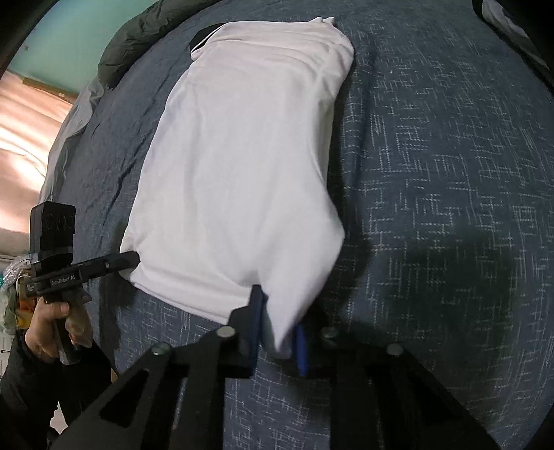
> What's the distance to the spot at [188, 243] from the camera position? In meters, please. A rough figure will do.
I'd say 0.18m.
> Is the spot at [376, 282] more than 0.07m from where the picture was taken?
Yes.
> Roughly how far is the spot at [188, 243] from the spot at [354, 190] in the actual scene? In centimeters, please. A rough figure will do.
I'd say 14cm.
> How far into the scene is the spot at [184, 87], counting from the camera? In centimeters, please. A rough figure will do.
Its depth is about 24cm.
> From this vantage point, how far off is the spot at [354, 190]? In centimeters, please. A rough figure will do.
That's 13cm.
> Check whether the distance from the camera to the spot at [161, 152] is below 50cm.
Yes.
